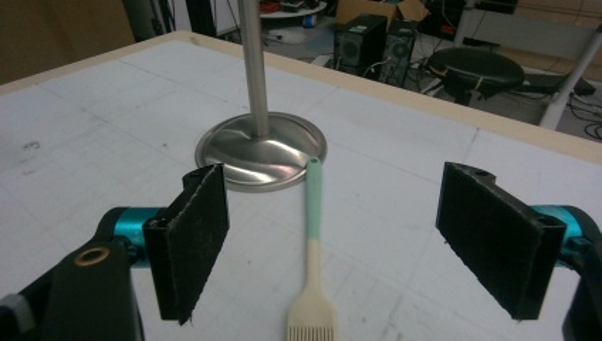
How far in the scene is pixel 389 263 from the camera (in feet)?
0.782

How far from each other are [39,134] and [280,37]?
250.9cm

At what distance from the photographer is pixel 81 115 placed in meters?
0.408

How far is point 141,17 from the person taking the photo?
6.793 ft

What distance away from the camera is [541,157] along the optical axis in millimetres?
338

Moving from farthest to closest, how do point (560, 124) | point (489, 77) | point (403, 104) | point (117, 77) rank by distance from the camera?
point (560, 124) → point (489, 77) → point (117, 77) → point (403, 104)

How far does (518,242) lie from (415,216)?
8.43 inches

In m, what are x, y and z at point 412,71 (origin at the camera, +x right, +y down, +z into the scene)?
(0.754, -0.667, 2.065)

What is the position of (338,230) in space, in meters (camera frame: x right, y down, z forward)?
(0.033, 0.051, 0.262)

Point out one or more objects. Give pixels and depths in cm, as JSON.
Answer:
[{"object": "brush", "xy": [313, 249], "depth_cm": 24.6}]

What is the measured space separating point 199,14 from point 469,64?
1124 mm

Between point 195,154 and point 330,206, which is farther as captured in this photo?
point 195,154

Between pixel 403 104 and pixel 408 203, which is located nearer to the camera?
pixel 408 203

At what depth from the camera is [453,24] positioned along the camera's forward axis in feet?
7.630

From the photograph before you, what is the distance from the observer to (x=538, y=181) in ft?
1.011

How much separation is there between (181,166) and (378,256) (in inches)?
8.58

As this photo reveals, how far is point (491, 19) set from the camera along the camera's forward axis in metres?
1.685

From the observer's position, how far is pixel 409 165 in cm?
32.8
